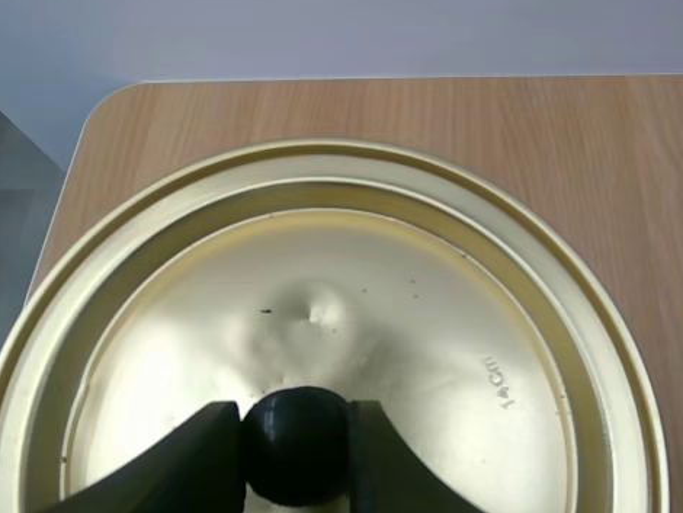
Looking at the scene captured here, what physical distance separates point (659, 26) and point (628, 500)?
0.36 metres

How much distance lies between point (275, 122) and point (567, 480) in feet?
1.19

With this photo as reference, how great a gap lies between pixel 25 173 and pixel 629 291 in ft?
5.00

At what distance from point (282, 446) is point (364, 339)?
0.05 meters

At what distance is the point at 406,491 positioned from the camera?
0.07m

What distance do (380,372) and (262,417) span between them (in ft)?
0.14

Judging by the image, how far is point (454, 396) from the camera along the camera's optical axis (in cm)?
14.4

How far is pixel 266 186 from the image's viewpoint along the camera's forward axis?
6.30 inches

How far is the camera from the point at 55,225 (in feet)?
1.40

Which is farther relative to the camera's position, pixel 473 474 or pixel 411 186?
pixel 411 186

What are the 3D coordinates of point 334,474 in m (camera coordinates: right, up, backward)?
(-0.001, -0.045, -0.113)

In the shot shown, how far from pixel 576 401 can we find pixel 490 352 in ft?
0.08

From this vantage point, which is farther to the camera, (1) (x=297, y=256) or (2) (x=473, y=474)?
(1) (x=297, y=256)

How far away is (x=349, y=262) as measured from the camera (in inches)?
6.21

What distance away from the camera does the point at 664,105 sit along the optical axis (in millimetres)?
403

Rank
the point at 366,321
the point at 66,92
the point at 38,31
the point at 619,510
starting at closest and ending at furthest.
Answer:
the point at 619,510, the point at 366,321, the point at 38,31, the point at 66,92

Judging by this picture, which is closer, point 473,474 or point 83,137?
point 473,474

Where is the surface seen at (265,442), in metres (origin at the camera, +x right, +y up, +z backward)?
(-0.015, -0.038, -0.113)

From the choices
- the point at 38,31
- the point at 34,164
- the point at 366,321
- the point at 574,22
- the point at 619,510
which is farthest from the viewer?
the point at 34,164

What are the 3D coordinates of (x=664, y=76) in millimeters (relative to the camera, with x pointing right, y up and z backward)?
(239, 133, -414)

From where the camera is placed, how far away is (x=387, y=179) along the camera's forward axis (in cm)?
16.0

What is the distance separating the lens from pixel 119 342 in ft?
0.52

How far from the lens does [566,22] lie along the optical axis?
0.38m
